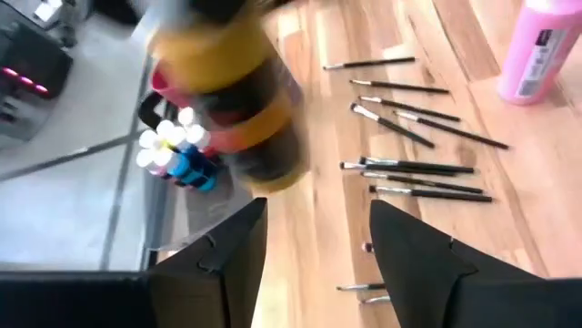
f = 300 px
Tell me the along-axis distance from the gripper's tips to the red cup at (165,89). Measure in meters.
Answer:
The red cup at (165,89) is 0.343 meters ahead.
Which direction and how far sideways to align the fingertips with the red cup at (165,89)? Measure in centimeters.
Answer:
19.8 centimeters to the left or so.
